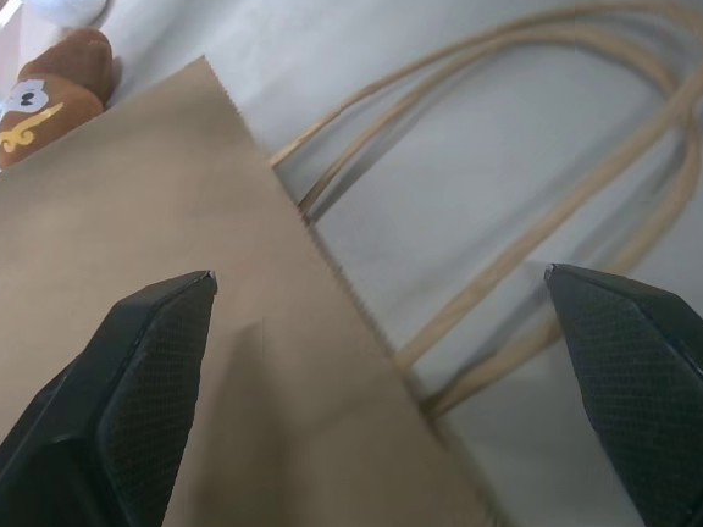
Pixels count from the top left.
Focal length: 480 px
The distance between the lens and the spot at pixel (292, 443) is 9.1cm.
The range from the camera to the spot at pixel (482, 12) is 14.9cm.
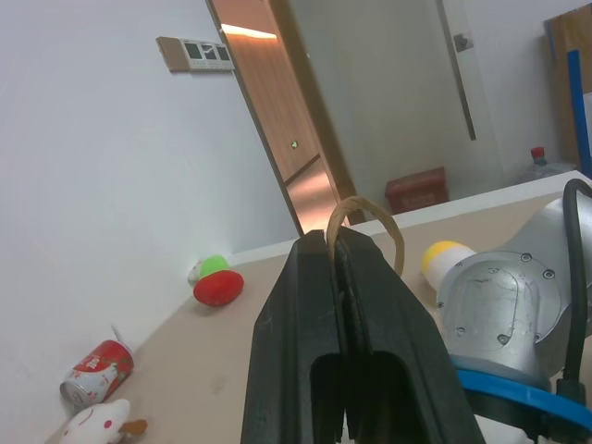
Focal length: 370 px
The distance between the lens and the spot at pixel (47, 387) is 51.9cm.
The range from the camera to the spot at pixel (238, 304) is 68.1cm.
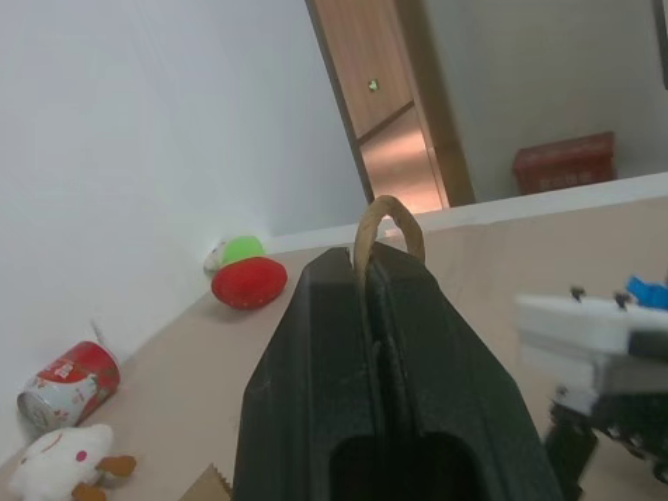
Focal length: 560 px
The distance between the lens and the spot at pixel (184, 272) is 78.8cm.
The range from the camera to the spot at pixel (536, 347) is 20.0cm.
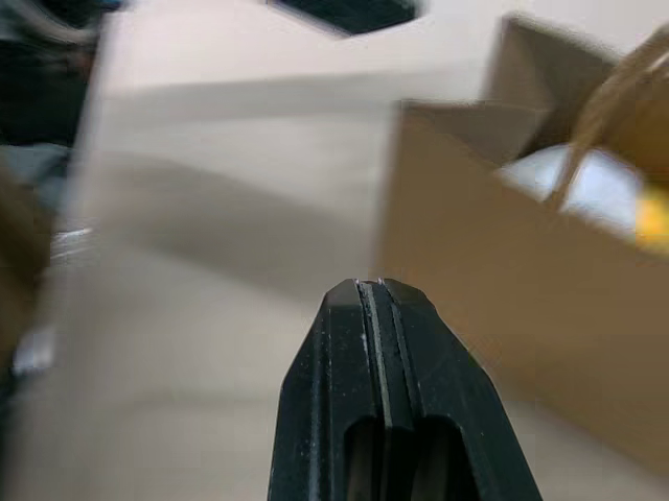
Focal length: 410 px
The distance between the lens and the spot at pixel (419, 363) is 6.2cm.
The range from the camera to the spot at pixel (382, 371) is 6.2cm.
